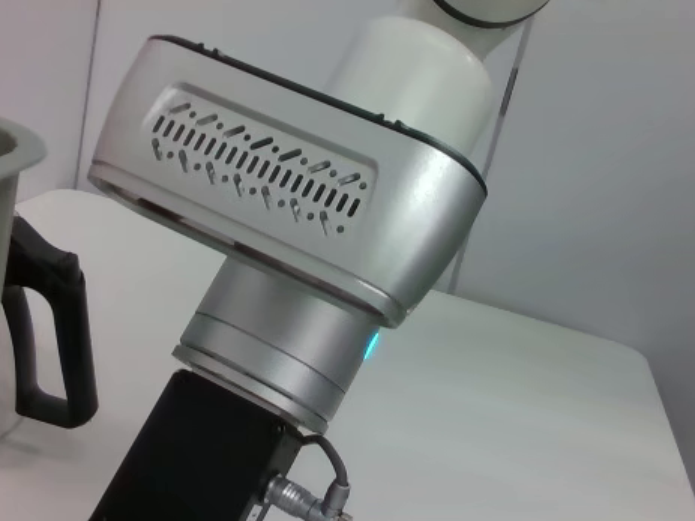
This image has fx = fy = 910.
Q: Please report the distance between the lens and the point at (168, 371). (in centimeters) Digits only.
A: 59.3
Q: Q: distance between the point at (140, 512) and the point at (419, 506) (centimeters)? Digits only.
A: 27.3
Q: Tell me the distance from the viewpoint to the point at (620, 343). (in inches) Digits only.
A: 33.2
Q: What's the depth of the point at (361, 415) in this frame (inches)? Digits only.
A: 23.5
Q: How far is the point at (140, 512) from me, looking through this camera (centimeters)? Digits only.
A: 26.8
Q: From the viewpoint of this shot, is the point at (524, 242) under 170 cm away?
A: Yep
